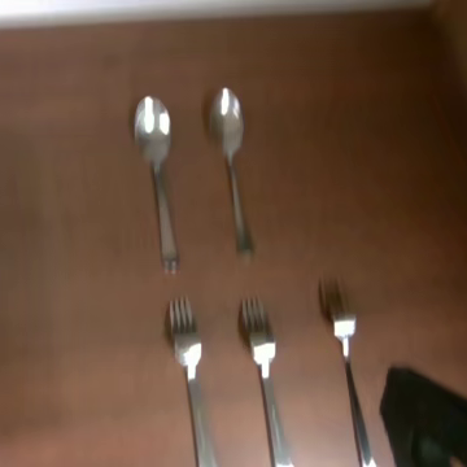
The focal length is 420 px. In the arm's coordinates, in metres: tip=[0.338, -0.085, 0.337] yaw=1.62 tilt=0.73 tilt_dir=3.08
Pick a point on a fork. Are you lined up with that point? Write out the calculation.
Fork: at (253, 317)
Going straight down, the gripper lands at: (142, 365)
Gap right in the image: about 0.117 m
Gap up in the image: about 0.050 m
Image right, in the arm's axes = (cos(yaw), sin(yaw)) = (cos(1.62), sin(1.62)) = (-0.049, 0.999)
Image up, in the arm's axes = (-sin(yaw), cos(yaw)) = (-0.999, -0.049)
Move = gap right * image right + gap up * image up = 0.117 * (-0.049, 0.999) + 0.050 * (-0.999, -0.049) = (-0.056, 0.114) m
New position = tip + move = (0.338, -0.085) + (-0.056, 0.114) = (0.282, 0.029) m
Distance to move = sqrt((-0.056)^2 + 0.114^2) = 0.127 m
Lined up (within 0.02 m)? 0.127 >= 0.02, so no
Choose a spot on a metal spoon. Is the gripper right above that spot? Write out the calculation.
Metal spoon: at (152, 135)
Going straight down, the gripper lands at: (142, 365)
Gap right in the image: about 0.002 m
Gap up in the image: about 0.251 m
Image right, in the arm's axes = (cos(yaw), sin(yaw)) = (cos(1.62), sin(1.62)) = (-0.049, 0.999)
Image up, in the arm's axes = (-sin(yaw), cos(yaw)) = (-0.999, -0.049)
Move = gap right * image right + gap up * image up = 0.002 * (-0.049, 0.999) + 0.251 * (-0.999, -0.049) = (-0.251, -0.010) m
New position = tip + move = (0.338, -0.085) + (-0.251, -0.010) = (0.087, -0.095) m
Distance to move = sqrt((-0.251)^2 + (-0.010)^2) = 0.251 m
Lined up (within 0.02 m)? 0.251 >= 0.02, so no
